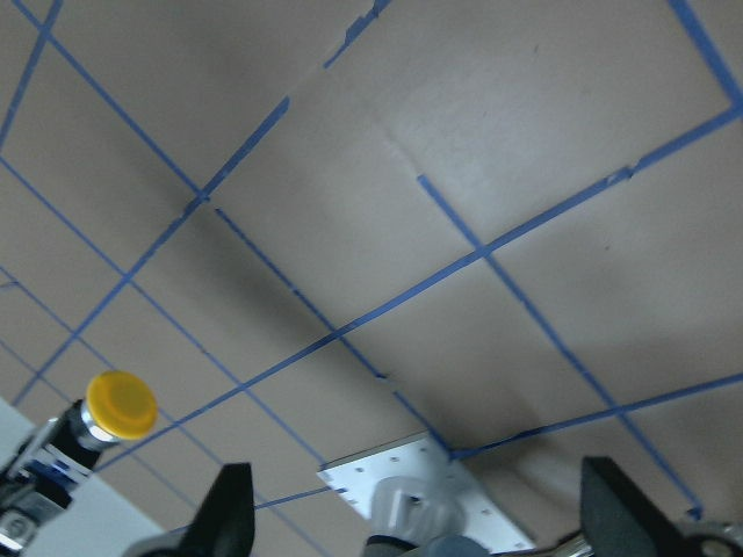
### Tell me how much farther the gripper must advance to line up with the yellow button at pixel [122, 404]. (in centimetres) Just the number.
19.9

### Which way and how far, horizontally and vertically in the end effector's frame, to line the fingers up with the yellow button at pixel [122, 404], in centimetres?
18.2 to the left, then 5.0 down

